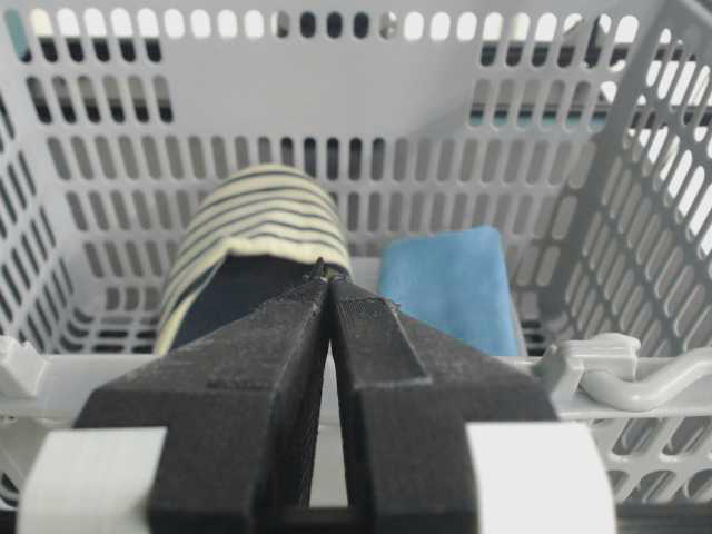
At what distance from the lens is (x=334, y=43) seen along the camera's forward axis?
0.43 m

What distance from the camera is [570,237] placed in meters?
0.55

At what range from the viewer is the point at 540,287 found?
0.57 meters
